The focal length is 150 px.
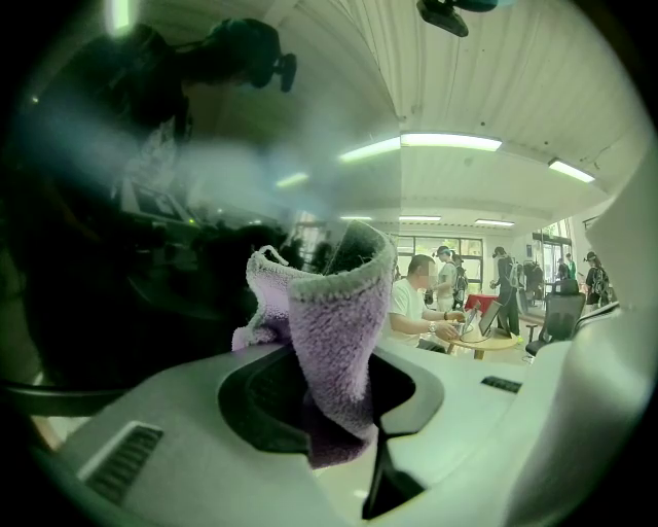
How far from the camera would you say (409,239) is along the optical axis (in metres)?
5.40

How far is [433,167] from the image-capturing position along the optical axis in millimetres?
2175

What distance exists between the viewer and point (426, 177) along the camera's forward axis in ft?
8.19

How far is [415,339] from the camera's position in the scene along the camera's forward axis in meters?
1.01

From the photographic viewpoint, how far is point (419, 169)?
7.632 feet

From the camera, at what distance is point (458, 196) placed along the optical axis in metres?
2.78

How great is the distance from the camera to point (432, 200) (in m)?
3.22

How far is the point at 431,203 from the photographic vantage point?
325.7 centimetres

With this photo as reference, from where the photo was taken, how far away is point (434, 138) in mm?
1198
